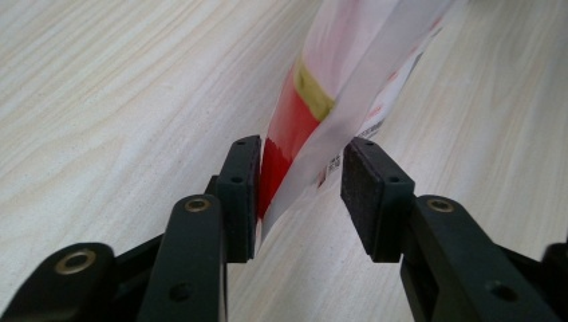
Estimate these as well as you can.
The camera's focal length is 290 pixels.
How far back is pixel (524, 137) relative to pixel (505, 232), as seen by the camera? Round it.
3cm
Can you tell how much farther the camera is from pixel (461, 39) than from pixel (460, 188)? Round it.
5cm
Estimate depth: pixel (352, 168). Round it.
10cm
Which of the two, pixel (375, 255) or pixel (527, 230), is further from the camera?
pixel (527, 230)
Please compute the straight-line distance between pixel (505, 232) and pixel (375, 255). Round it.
13cm
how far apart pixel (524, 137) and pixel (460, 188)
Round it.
7cm
